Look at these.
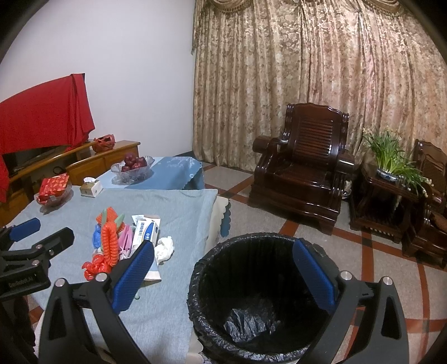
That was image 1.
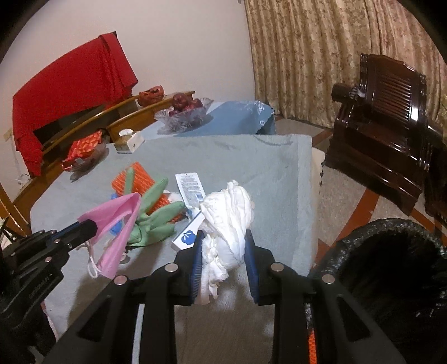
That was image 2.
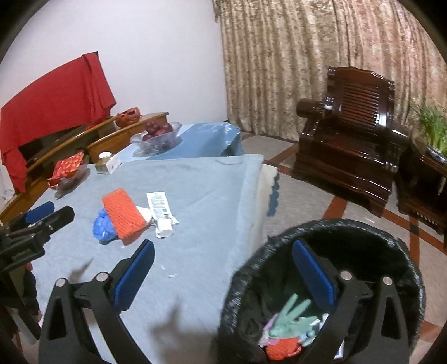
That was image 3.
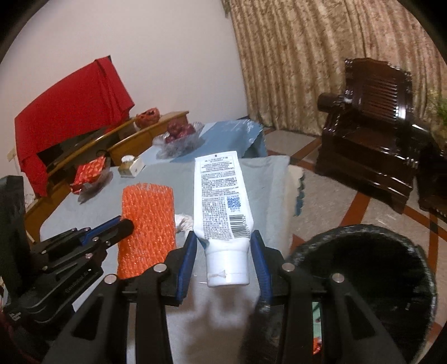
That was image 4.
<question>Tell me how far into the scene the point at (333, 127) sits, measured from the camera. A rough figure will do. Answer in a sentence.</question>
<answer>The estimated depth of the point at (333, 127) from the camera is 0.9 m.</answer>
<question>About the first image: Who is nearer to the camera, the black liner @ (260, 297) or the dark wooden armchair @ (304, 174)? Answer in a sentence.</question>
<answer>Looking at the black liner @ (260, 297) and the dark wooden armchair @ (304, 174), what sits nearer the lens is the black liner.</answer>
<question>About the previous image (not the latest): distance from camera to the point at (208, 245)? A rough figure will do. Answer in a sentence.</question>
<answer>Along the camera's viewing axis, the point at (208, 245) is 0.3 m out.</answer>
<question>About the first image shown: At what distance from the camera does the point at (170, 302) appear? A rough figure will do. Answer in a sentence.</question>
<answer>Along the camera's viewing axis, the point at (170, 302) is 0.3 m out.</answer>
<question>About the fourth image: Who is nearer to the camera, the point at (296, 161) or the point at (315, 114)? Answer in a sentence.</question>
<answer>Comparing the point at (296, 161) and the point at (315, 114), the smaller distance from the camera belongs to the point at (296, 161).</answer>
